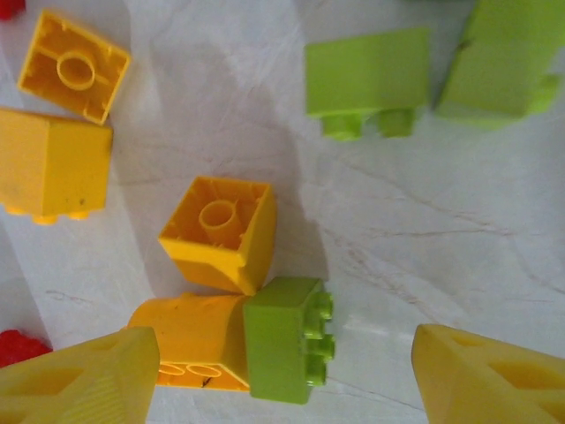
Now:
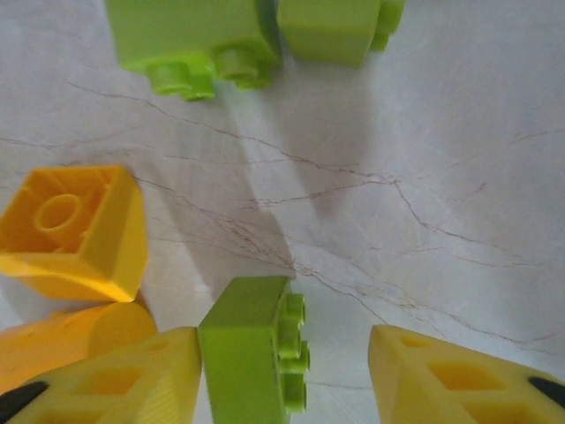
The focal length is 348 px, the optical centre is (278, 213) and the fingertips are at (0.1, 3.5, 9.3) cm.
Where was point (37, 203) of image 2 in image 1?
[200, 204]
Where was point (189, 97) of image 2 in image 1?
[342, 139]
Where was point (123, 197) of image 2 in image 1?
[267, 210]
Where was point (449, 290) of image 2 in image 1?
[550, 342]
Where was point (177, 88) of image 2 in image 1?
[342, 134]
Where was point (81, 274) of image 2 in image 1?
[231, 267]
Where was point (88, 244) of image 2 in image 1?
[244, 244]
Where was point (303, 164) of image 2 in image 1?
[424, 206]
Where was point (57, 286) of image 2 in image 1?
[202, 273]
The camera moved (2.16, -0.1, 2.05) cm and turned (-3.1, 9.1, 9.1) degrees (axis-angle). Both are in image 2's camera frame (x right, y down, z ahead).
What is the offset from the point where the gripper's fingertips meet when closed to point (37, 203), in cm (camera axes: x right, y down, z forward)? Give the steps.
In image 1: (200, 204)
Lens distortion: small
With the camera's turn undone = (200, 204) rotated by (3.1, -9.1, -9.1) degrees = (137, 202)
Parallax in x = 137 - 37 = 100 px
Pixels from centre = 137 - 278 = -141 px
Depth = (focal length * move right - pixels from centre * move ahead) / parallax = (348 * 2.16 - (-141) * 2.05) / 100 = (751.68 - (-289.05)) / 100 = 1040.73 / 100 = 10.4 cm
Right of the camera = (x - centre x) * depth / focal length = (37 - 278) * 10.4 / 348 = -7.2 cm
Down from the camera = (y - centre y) * depth / focal length = (203 - 213) * 10.4 / 348 = -0.3 cm
Offset = (right, down, depth) - fingertips = (-7.2, -0.3, 10.4) - (0.1, 3.5, 9.3) = (-7.3, -3.8, 1.1) cm
If I closed now, would that point be between the fingertips? no
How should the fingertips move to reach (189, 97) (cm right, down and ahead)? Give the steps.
In image 1: (342, 139)
Lens distortion: small
With the camera's turn undone = (342, 139) rotated by (3.1, -9.1, -9.1) degrees = (273, 115)
Parallax in x = 273 - 189 = 84 px
Pixels from centre = 273 - 278 = -5 px
Depth = (focal length * move right - pixels from centre * move ahead) / parallax = (348 * 2.16 - (-5) * 2.05) / 84 = (751.68 - (-10.25)) / 84 = 761.93 / 84 = 9.1 cm
Right of the camera = (x - centre x) * depth / focal length = (189 - 278) * 9.1 / 348 = -2.3 cm
Down from the camera = (y - centre y) * depth / focal length = (97 - 213) * 9.1 / 348 = -3.0 cm
Offset = (right, down, depth) - fingertips = (-2.3, -3.0, 9.1) - (0.1, 3.5, 9.3) = (-2.4, -6.5, -0.2) cm
If I closed now, would that point be between the fingertips? no
